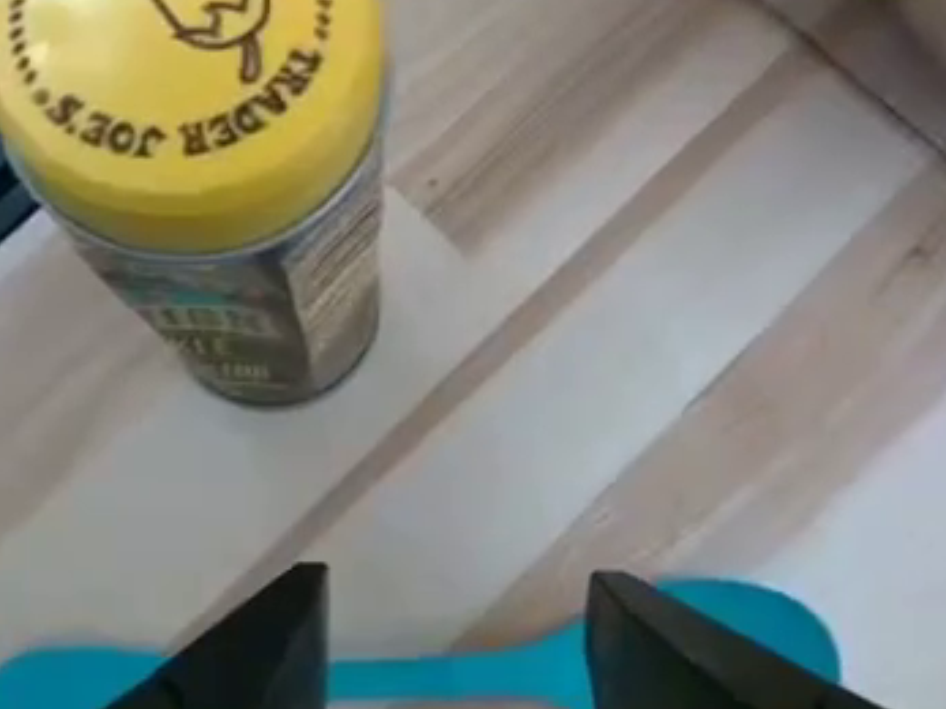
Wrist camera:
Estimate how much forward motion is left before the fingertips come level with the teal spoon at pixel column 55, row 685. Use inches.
2.6in

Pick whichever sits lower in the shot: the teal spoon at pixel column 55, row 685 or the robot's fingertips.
the teal spoon at pixel column 55, row 685

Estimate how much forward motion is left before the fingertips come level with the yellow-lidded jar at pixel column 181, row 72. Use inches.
0.5in

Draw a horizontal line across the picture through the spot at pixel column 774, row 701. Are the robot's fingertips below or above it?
above

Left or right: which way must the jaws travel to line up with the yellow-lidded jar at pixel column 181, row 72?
left

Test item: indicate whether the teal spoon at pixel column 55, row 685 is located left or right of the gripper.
left

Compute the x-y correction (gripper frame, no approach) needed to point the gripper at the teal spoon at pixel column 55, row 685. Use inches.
3.2in left; 2.3in down

